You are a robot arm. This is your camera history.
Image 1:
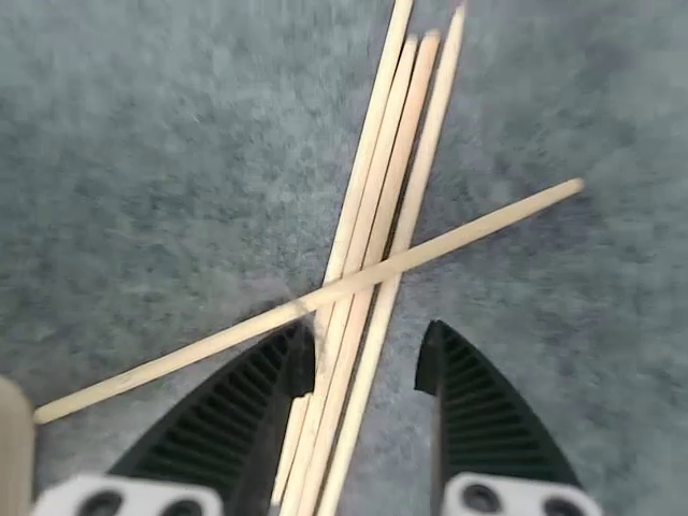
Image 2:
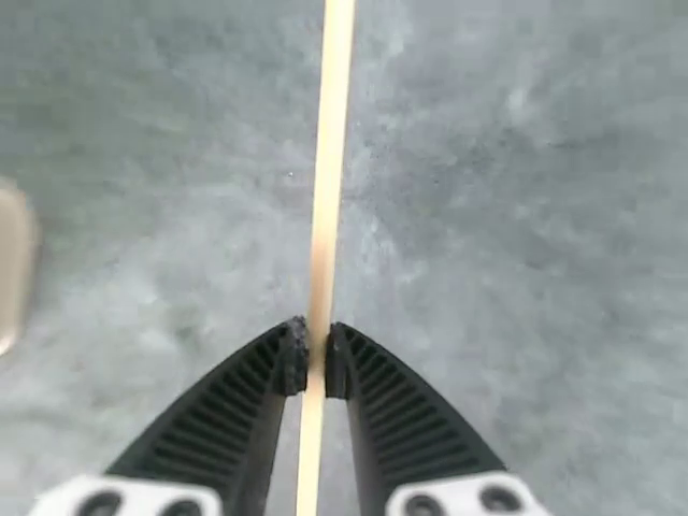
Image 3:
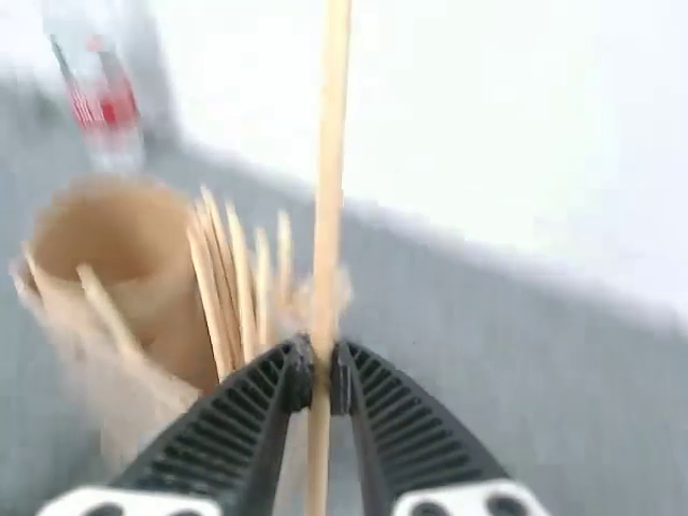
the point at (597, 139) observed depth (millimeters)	399
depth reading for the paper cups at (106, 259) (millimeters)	282
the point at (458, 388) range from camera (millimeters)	399
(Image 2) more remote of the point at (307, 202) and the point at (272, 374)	point at (307, 202)
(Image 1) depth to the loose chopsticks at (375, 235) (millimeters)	176
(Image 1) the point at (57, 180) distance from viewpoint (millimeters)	179
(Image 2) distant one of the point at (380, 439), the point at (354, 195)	point at (354, 195)
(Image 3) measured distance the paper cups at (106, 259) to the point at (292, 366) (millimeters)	207
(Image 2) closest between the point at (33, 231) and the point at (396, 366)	point at (396, 366)
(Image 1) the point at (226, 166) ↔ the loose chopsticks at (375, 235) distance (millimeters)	60
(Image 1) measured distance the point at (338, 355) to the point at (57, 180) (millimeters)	121
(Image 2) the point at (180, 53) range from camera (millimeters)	172
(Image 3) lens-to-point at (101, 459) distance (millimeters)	331
